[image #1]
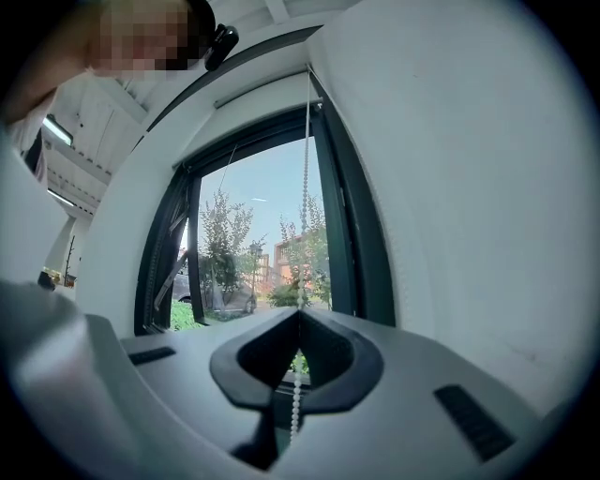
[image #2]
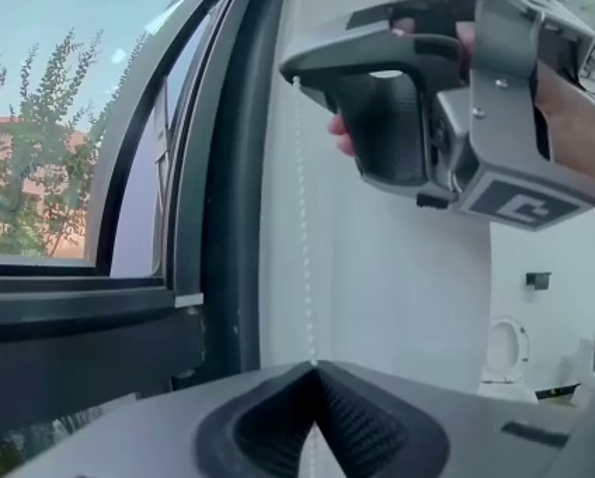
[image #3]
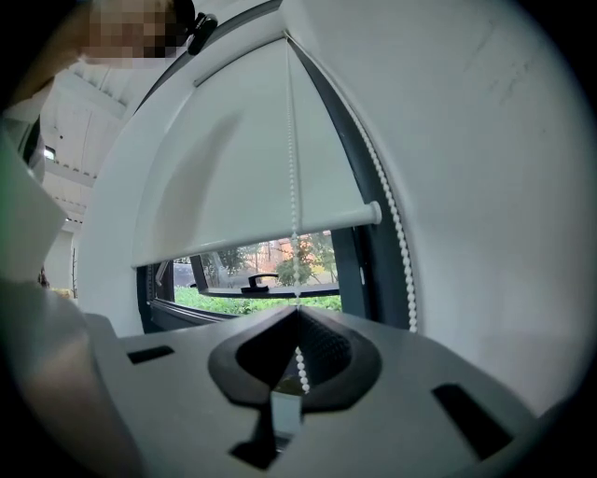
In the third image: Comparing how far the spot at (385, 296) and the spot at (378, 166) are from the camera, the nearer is the spot at (385, 296).
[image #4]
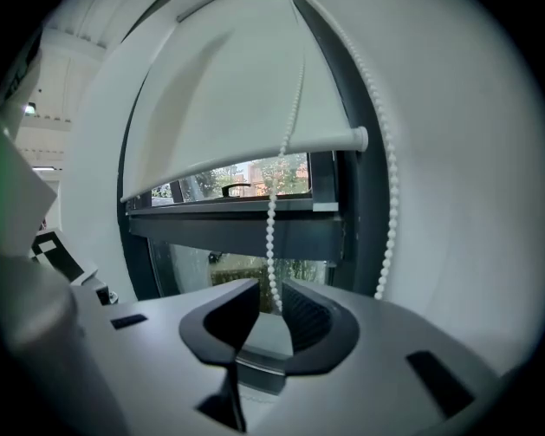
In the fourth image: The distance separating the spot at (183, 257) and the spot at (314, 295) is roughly 0.675 metres.
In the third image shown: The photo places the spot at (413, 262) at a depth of 0.113 metres.
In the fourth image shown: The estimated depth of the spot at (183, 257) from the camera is 0.549 metres.
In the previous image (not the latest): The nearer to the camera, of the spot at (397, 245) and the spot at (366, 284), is the spot at (397, 245).
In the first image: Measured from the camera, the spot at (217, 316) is 0.520 metres away.
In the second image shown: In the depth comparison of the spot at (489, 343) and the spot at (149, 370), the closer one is the spot at (489, 343).
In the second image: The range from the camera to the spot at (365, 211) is 0.192 metres.
